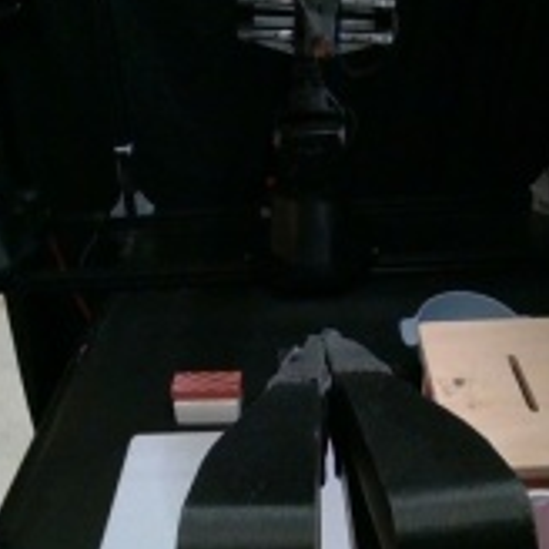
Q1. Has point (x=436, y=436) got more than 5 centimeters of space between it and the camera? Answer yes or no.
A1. yes

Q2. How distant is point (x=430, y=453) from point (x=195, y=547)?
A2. 3.8 centimeters

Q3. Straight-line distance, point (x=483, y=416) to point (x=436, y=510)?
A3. 35.9 centimeters

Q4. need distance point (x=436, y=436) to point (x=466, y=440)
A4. 0.5 centimeters

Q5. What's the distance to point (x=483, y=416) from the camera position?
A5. 39.7 centimeters

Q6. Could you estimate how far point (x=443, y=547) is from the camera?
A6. 6.9 centimeters

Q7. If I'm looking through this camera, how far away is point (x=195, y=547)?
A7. 7.1 centimeters

